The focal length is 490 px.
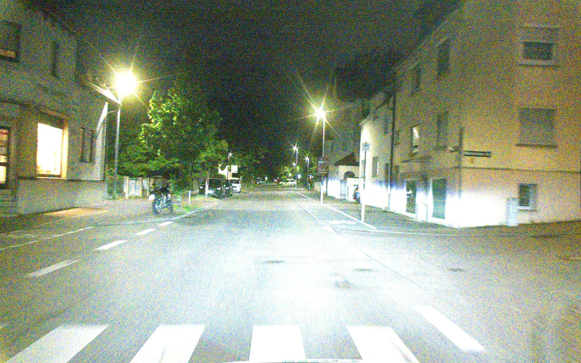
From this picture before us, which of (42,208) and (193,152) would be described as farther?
(193,152)

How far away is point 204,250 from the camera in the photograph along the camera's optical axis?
10.7 meters

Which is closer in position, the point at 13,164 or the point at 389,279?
the point at 389,279

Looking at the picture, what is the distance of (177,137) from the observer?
2245cm

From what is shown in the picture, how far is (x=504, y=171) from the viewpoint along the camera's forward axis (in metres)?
16.6

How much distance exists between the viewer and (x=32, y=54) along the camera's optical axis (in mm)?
16991

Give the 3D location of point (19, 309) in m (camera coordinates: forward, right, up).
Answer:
(5.73, -3.24, -1.46)

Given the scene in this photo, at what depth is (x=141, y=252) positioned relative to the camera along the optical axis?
33.7 feet

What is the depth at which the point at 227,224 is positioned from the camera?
16.9 meters

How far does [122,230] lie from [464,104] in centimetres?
1178

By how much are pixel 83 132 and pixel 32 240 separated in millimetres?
11668

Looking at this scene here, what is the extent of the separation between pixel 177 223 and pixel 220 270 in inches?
367

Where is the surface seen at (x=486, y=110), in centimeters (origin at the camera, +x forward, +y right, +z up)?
(1673, 653, 221)

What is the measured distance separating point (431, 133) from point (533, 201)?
4.64 meters

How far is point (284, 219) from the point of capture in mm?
19346

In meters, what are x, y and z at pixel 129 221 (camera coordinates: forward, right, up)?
(16.58, -5.63, -1.40)

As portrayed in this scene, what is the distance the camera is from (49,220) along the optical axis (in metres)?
16.1

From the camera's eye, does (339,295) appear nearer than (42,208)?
Yes

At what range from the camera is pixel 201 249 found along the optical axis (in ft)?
36.1

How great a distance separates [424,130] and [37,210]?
15.5 m

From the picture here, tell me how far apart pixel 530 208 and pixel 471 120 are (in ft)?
11.5

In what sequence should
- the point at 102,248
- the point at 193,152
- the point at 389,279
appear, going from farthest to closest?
1. the point at 193,152
2. the point at 102,248
3. the point at 389,279

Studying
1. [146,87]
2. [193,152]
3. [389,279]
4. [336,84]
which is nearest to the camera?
[389,279]
